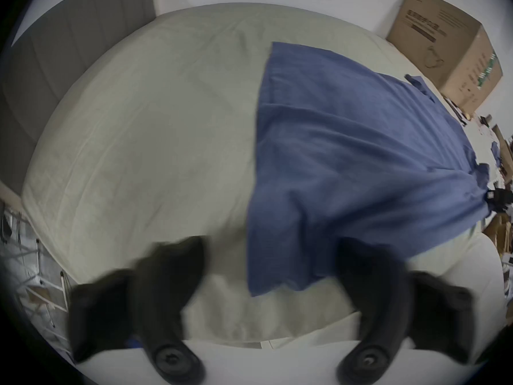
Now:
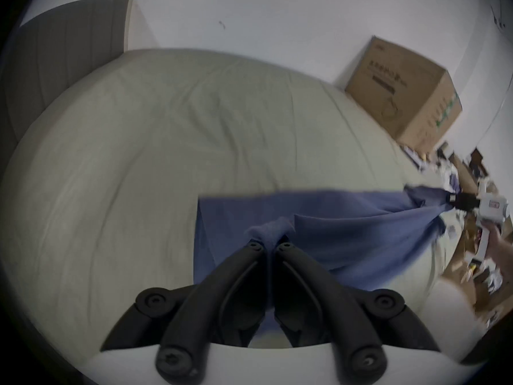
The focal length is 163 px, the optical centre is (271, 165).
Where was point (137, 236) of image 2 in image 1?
[195, 110]
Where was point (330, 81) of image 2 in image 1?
[370, 29]
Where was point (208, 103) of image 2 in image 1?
[255, 31]
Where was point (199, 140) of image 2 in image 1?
[253, 50]
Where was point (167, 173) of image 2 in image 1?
[225, 69]
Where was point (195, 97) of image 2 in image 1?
[242, 29]
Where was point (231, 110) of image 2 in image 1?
[278, 35]
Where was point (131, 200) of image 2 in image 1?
[190, 88]
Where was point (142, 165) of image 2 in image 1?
[200, 67]
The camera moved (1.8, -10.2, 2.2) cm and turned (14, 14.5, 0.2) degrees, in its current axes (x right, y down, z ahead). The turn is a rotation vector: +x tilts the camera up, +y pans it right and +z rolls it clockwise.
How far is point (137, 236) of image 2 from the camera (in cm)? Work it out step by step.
In image 1: (195, 110)
Lens distortion: too large to triangulate
Depth by eye ≈ 12.7 cm
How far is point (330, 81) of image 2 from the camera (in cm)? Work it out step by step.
In image 1: (370, 29)
Lens distortion: too large to triangulate
Depth by eye ≈ 102.3 cm
